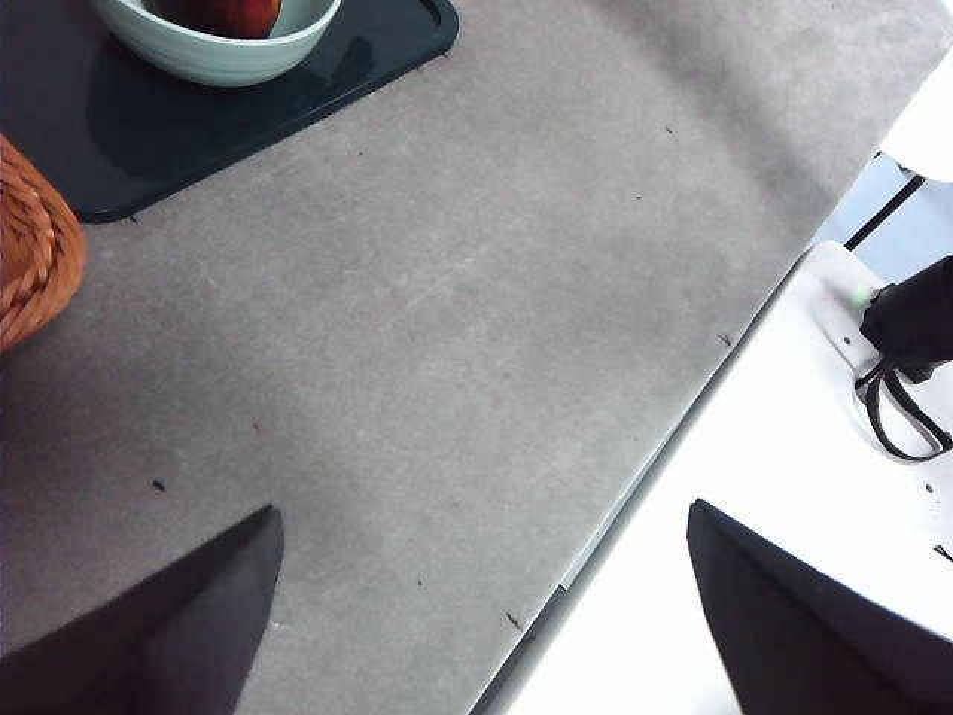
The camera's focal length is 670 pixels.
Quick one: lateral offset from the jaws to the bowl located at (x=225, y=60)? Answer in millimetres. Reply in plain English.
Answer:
The horizontal offset in the image from the tool tip to the bowl located at (x=225, y=60) is 113 millimetres to the left.
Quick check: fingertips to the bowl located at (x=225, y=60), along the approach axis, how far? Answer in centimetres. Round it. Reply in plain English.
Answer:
Along where the gripper points, the separation between its tips and the bowl located at (x=225, y=60) is 21 centimetres.
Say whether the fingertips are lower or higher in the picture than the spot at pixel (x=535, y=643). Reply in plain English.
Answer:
In the picture, the fingertips appear higher than the spot at pixel (x=535, y=643).
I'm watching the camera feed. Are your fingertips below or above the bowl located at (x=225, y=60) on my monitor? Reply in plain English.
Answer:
In the image, the fingertips are below the bowl located at (x=225, y=60).
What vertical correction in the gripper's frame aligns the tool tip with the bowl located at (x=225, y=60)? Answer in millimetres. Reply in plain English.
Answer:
The up/down offset of the bowl located at (x=225, y=60) from the tool axis, in the gripper frame, is 89 millimetres up.
